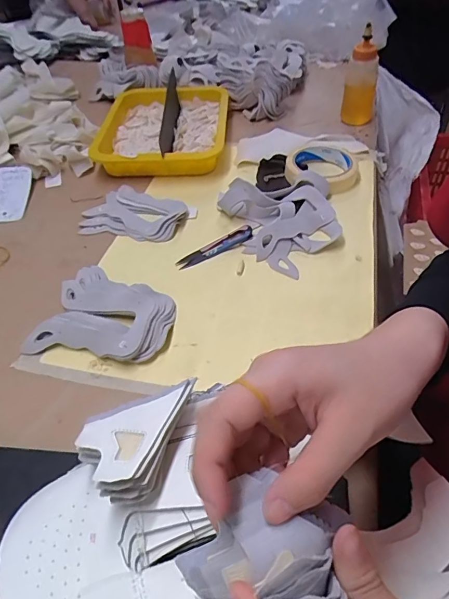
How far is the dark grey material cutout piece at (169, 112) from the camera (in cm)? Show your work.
Opposite edges: (175, 73), (161, 156)
Actual size across the view: about 14.1 cm
Size in the image = sqrt((175 - 161)^2 + (156 - 73)^2) = 84 px
Focal length: about 420 px
Distance from the camera = focal length * actual size / size in the image = 420 * 14.1 / 84 = 70.5 cm
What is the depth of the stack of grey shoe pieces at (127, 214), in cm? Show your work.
Opposite edges: (84, 211), (183, 222)
Actual size across the view: about 13.5 cm
Size in the image = sqrt((183 - 84)^2 + (222 - 211)^2) = 100 px
Distance from the camera = focal length * actual size / size in the image = 420 * 13.5 / 100 = 56.7 cm
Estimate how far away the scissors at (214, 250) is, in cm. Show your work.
Opposite edges: (178, 267), (252, 230)
Actual size across the view: about 10.1 cm
Size in the image = sqrt((252 - 178)^2 + (267 - 230)^2) = 83 px
Distance from the camera = focal length * actual size / size in the image = 420 * 10.1 / 83 = 51.1 cm
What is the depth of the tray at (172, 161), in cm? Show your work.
Opposite edges: (90, 144), (225, 142)
Actual size across the view: about 23.1 cm
Size in the image = sqrt((225 - 90)^2 + (144 - 142)^2) = 135 px
Distance from the camera = focal length * actual size / size in the image = 420 * 23.1 / 135 = 71.9 cm
